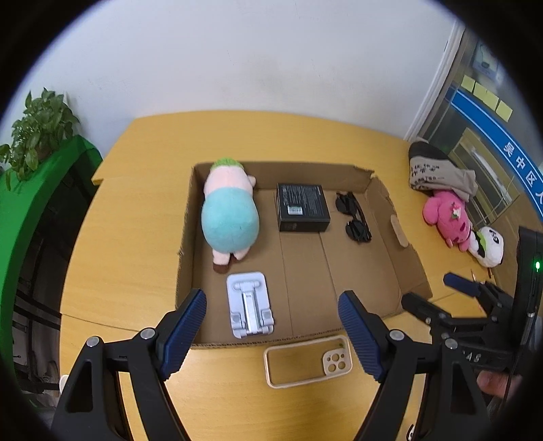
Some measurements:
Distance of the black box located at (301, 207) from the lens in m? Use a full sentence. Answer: The black box located at (301, 207) is at a depth of 0.404 m.
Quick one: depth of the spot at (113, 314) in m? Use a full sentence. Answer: Measured from the camera, the spot at (113, 314) is 0.277 m away.
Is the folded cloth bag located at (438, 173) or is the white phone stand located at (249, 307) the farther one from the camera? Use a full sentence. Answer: Between the folded cloth bag located at (438, 173) and the white phone stand located at (249, 307), the greater distance from the camera belongs to the folded cloth bag.
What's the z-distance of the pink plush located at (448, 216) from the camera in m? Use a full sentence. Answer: Relative to the camera, the pink plush located at (448, 216) sits at a depth of 0.458 m.
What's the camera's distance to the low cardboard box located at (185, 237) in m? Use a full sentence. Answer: The z-distance from the camera to the low cardboard box located at (185, 237) is 0.305 m.
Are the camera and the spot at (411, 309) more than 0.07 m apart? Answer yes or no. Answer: Yes.
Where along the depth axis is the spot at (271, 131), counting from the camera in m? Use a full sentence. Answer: The z-distance from the camera to the spot at (271, 131) is 0.642 m.
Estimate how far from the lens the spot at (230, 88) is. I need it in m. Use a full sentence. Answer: The camera's distance to the spot at (230, 88) comes out to 0.631 m.
